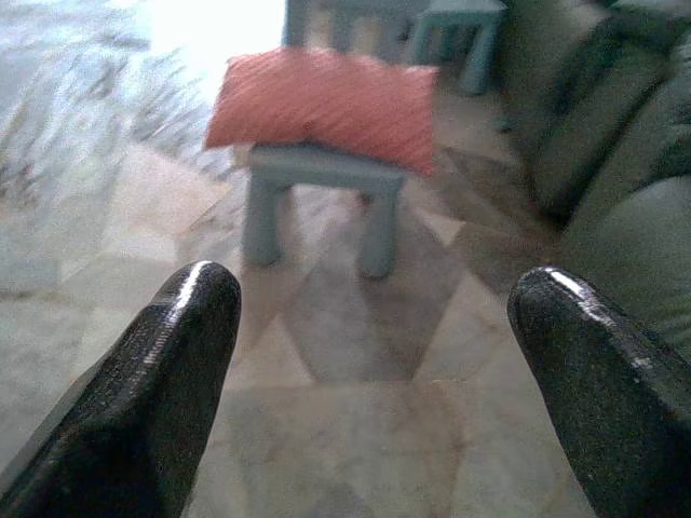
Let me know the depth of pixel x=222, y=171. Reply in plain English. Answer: That's 120.0cm.
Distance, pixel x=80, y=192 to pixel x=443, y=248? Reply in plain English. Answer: Estimated: 92.0cm.
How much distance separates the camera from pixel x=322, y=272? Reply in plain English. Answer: Its depth is about 102.4cm.
